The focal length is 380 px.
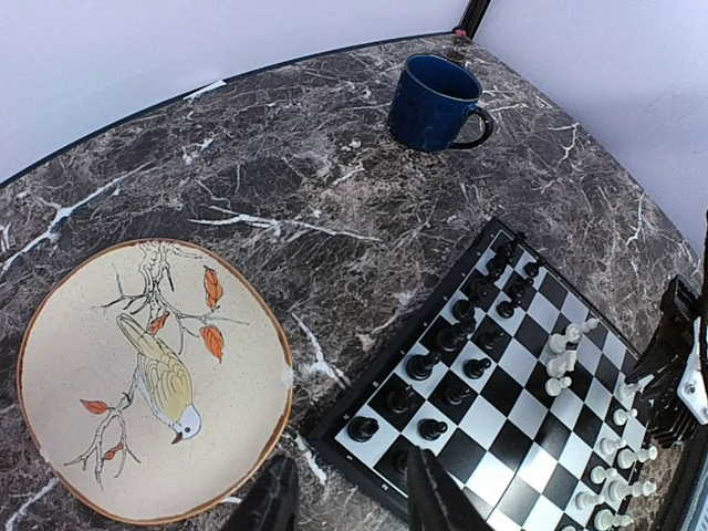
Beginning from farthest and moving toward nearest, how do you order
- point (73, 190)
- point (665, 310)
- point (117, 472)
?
point (73, 190) > point (665, 310) > point (117, 472)

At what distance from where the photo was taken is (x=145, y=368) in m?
0.234

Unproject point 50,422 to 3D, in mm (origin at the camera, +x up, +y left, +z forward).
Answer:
(-105, 200, 189)

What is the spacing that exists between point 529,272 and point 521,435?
0.504 ft

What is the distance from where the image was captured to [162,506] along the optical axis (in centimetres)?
18.4

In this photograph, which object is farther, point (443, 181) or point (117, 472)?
point (443, 181)

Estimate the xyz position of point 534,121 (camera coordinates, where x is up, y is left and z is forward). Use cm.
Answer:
(23.4, -30.6, 52.7)

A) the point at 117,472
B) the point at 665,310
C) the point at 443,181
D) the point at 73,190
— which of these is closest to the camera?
the point at 117,472

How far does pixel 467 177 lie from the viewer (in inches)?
16.23

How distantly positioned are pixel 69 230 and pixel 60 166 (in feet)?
0.301

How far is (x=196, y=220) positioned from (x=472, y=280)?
9.71 inches

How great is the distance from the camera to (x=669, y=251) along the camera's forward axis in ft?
1.492

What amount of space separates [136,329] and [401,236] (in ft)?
0.787

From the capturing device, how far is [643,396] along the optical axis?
275 mm

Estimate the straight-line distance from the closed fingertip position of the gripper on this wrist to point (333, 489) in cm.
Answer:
17.0

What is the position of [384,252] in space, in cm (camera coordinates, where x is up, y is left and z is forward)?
(1.3, -3.6, 33.5)

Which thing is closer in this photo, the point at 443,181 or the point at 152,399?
the point at 152,399

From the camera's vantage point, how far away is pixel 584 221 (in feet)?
1.402

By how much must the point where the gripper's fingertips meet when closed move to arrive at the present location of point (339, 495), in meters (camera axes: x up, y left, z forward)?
(-0.102, 0.006, 0.136)

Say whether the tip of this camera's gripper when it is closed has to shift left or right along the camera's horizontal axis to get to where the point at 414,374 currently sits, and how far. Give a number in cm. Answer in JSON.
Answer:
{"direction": "right", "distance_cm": 4.8}

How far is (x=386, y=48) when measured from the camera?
54.1 cm

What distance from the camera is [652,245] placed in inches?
17.62

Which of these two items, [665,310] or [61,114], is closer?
[665,310]

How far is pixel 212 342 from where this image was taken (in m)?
0.256

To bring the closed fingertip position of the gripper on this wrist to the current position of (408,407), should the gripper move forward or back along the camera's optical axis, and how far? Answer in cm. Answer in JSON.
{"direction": "forward", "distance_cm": 15.8}

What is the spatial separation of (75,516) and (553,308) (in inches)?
17.07

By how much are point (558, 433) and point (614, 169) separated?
0.494 metres
